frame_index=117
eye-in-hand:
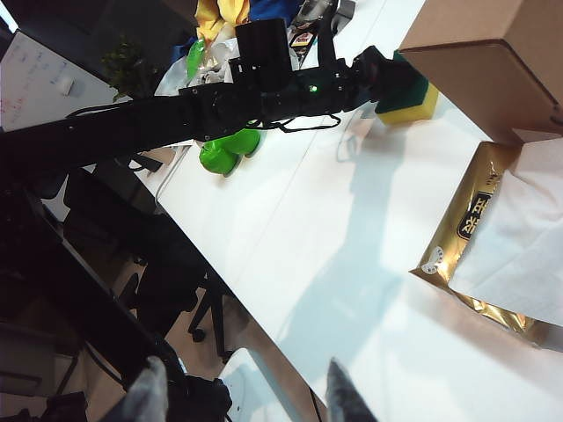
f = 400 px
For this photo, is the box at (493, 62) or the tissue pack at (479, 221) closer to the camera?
box

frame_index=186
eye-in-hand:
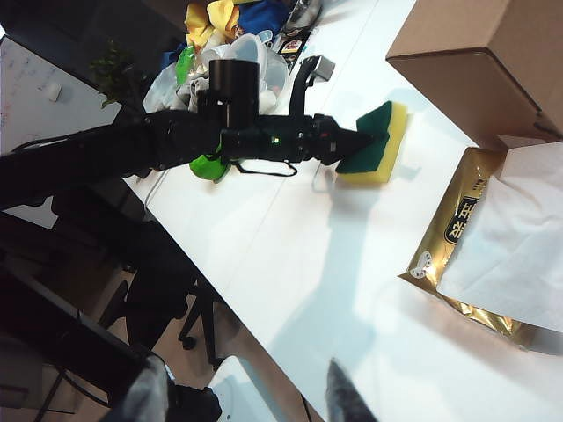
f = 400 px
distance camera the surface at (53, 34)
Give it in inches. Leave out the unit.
126.0

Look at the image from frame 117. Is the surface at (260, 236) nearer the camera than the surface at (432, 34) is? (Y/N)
N

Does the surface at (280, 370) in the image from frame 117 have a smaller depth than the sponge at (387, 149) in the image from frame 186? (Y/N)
N

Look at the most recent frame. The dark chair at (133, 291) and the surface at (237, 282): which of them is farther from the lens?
dark chair at (133, 291)

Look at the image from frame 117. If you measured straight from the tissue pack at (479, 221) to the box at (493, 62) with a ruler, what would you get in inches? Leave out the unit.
4.7

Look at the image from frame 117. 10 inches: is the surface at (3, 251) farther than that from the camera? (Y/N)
Y

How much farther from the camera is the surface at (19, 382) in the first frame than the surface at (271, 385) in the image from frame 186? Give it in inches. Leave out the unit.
56.9

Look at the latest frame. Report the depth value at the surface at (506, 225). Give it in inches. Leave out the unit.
11.5

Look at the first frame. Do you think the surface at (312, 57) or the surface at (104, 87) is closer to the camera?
surface at (312, 57)

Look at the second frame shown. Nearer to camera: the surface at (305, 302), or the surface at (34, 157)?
surface at (34, 157)

